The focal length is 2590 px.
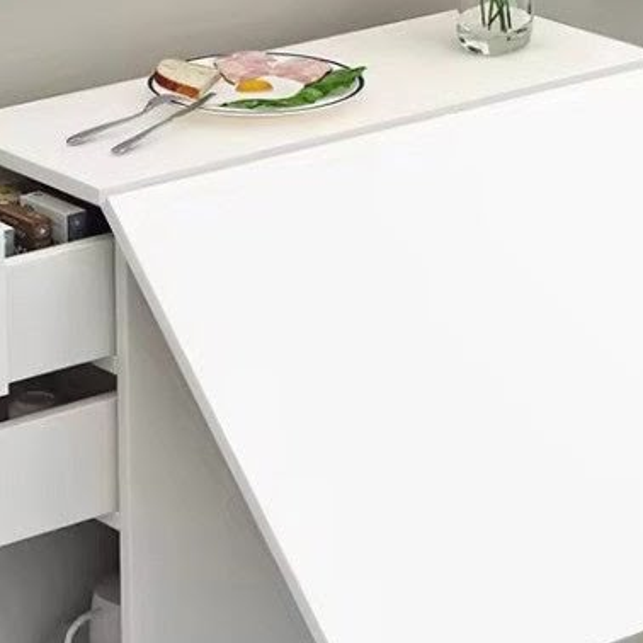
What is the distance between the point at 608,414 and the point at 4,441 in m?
0.64

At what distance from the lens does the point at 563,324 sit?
2.80 meters

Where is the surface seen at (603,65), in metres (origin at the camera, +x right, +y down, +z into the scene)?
(0.33, -0.30, 3.05)

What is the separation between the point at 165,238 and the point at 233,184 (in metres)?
0.11

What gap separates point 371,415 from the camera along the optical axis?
8.67ft

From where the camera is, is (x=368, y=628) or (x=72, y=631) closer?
(x=368, y=628)

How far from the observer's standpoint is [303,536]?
2523 millimetres

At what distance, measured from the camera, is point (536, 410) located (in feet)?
8.98

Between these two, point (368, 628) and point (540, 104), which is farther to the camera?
point (540, 104)

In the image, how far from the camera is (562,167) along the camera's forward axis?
2920 millimetres

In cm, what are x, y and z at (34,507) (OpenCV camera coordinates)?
(-30, 20, 274)

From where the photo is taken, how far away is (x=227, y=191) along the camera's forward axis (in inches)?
106

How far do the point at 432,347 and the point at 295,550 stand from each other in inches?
12.4

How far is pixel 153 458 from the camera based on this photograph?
2776 millimetres

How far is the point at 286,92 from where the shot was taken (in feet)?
9.45

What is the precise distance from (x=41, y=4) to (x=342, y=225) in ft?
1.63

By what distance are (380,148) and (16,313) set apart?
45 cm

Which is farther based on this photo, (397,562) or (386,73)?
(386,73)

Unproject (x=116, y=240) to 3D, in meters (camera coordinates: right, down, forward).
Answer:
(-0.21, -0.08, 2.65)

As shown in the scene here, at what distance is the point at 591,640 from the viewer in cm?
263

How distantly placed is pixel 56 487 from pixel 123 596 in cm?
16
